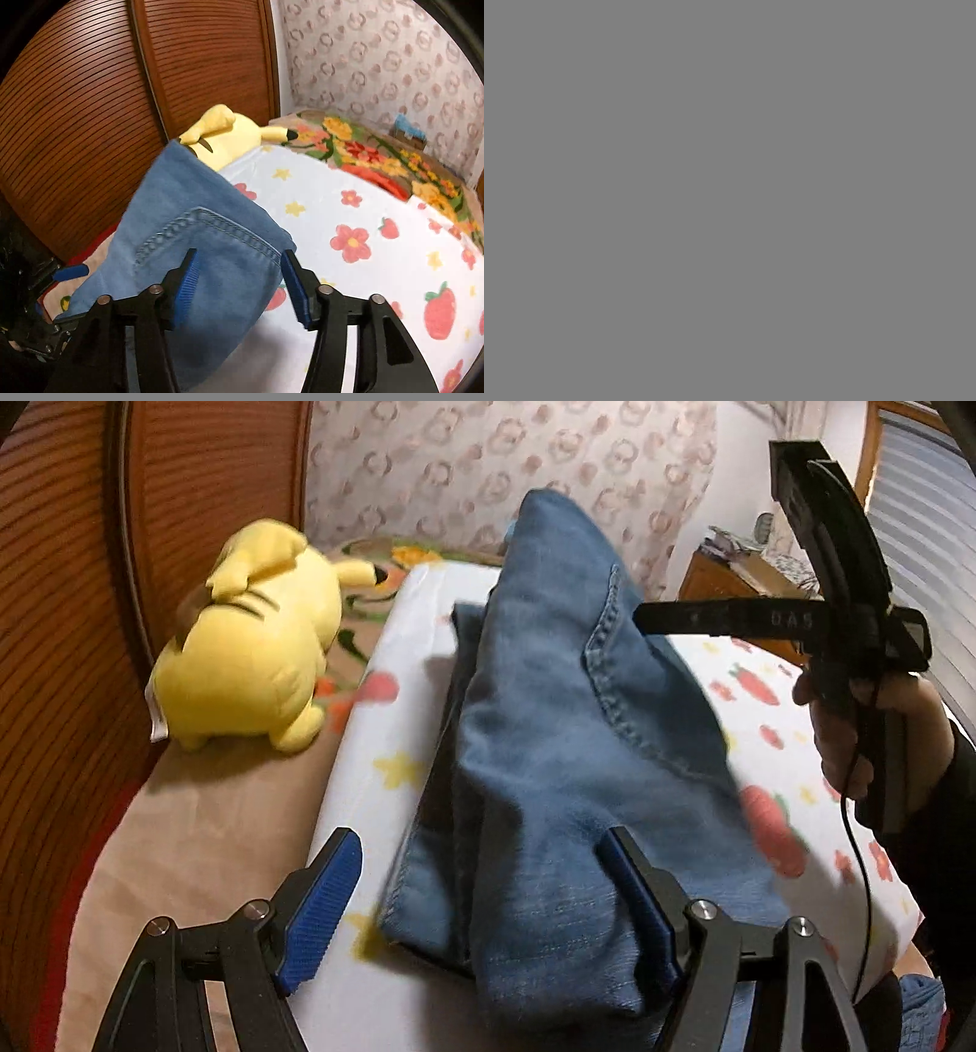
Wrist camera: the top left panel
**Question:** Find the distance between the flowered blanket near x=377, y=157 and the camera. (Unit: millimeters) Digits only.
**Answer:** 748

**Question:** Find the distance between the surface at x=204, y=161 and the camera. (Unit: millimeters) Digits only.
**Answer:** 498

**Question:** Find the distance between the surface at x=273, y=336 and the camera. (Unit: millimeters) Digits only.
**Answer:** 158

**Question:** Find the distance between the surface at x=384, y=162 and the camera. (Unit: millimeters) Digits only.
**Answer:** 716

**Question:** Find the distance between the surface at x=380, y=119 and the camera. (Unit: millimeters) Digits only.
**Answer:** 1235

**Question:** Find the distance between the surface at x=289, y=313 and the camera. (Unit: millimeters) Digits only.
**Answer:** 172

